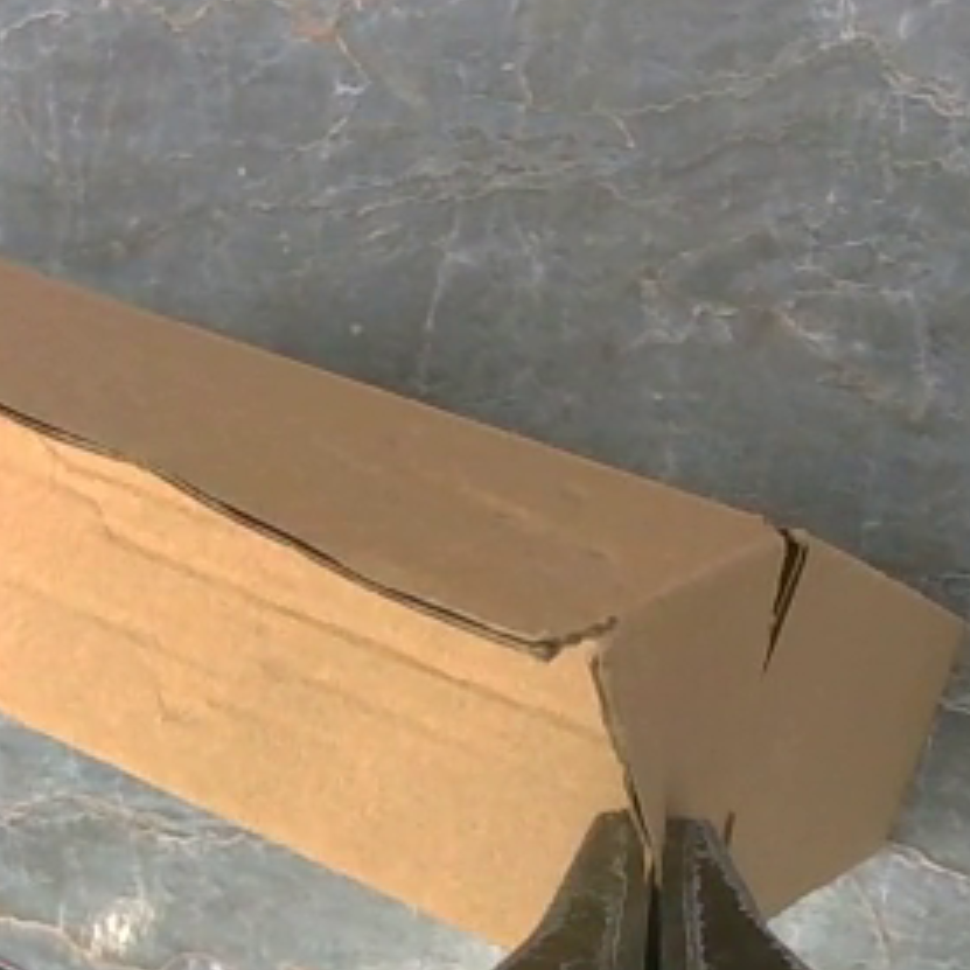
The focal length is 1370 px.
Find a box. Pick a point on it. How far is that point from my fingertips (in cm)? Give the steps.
Where the fingertips would meet: pixel (659, 846), depth ≈ 14.9 cm
Box: pixel (397, 635), depth ≈ 15.8 cm
Forward = object depth - fingertip depth = 15.8 - 14.9 = 0.9 cm
Right of the fingertips ≈ -3.0 cm
Down from the fingertips ≈ -2.3 cm
Total distance = √(forward² + right² + down²) = √(0.9² + (-3.0)² + (-2.3)²) = 3.9 cm
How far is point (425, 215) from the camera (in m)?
0.379
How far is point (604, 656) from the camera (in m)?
0.145
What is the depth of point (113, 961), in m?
0.405
